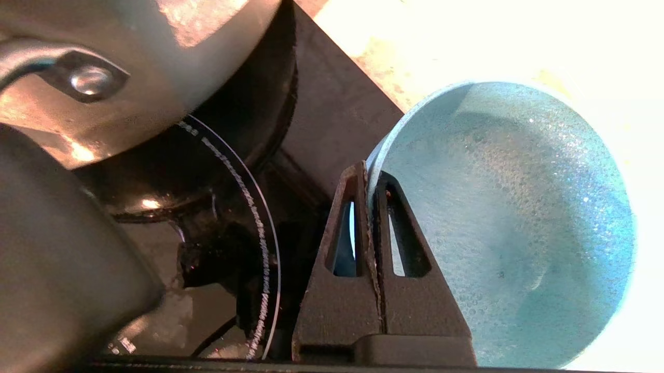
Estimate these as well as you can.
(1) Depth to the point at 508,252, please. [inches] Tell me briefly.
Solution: The depth of the point at 508,252 is 7.7 inches.
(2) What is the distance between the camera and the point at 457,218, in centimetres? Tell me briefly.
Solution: Relative to the camera, the point at 457,218 sits at a depth of 19.6 centimetres.
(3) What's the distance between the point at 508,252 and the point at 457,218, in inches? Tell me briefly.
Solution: Measured in 3D, the distance from the point at 508,252 to the point at 457,218 is 1.4 inches.
